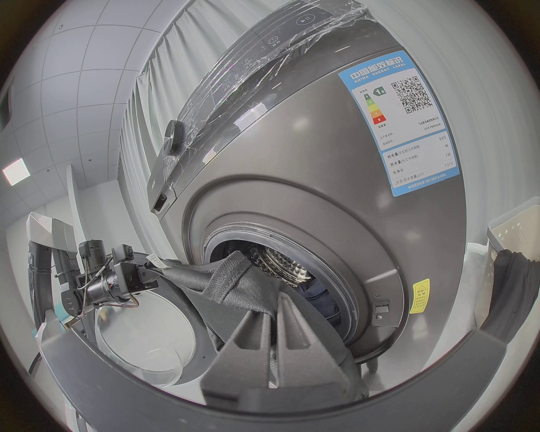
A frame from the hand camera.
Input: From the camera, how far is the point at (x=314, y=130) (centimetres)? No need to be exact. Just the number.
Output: 11
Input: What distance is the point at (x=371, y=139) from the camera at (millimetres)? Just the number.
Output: 88
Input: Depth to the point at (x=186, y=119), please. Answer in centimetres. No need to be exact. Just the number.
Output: 17
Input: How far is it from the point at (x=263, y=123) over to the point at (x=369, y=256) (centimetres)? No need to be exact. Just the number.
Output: 17
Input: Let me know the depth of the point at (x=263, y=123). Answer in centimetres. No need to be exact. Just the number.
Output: 13
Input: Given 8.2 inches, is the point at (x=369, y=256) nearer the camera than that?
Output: Yes
